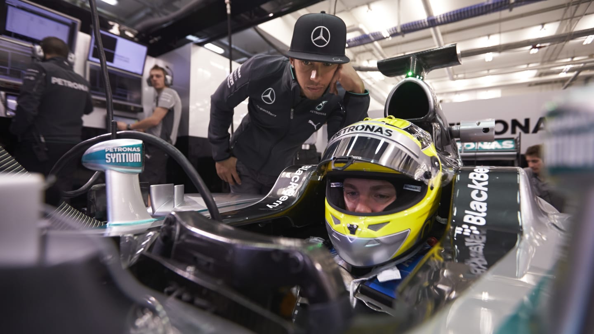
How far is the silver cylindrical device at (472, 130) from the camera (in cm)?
127.0
